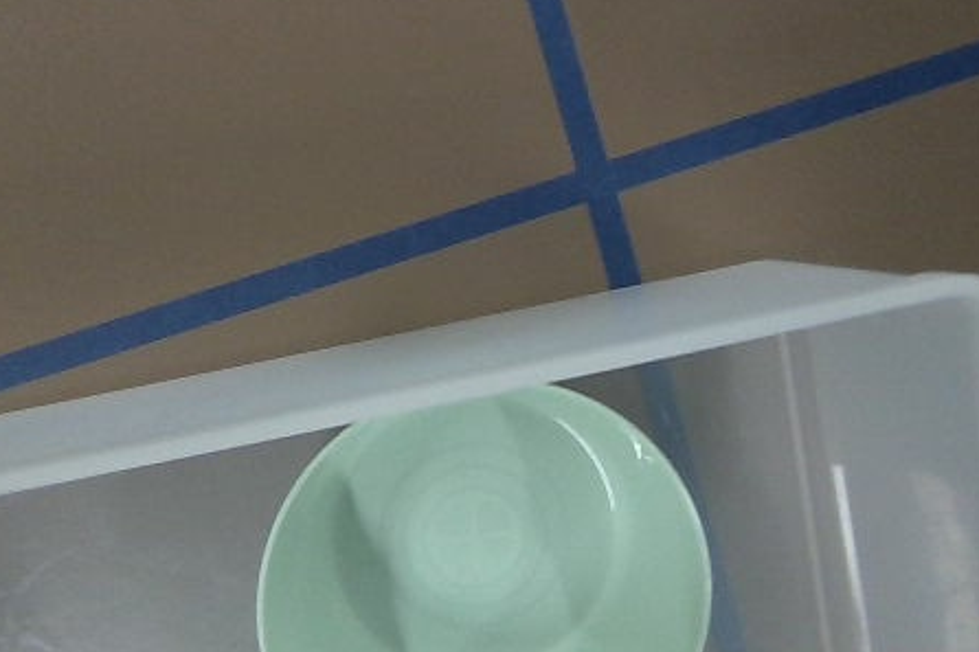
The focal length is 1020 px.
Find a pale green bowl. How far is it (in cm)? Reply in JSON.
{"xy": [481, 558], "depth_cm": 31.2}
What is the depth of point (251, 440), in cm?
20.6
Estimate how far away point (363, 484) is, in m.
0.308
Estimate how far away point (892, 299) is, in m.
0.213
